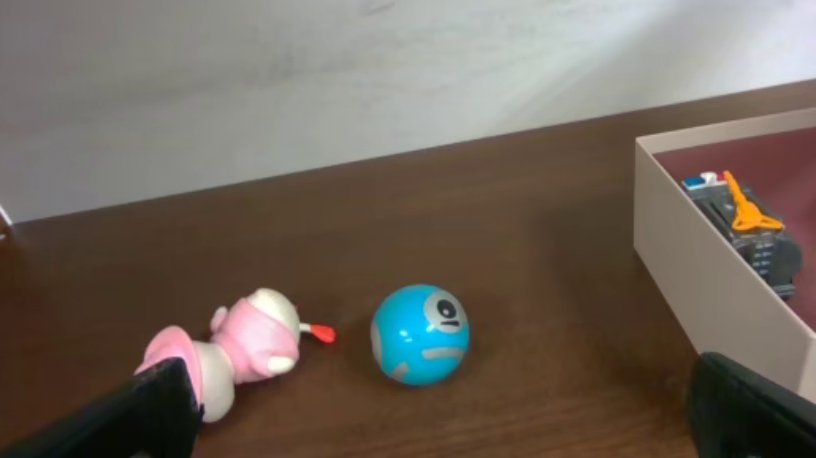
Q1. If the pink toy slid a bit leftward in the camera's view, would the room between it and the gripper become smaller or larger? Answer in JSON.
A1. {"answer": "larger"}

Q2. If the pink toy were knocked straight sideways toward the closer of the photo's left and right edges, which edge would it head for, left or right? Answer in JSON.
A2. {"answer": "left"}

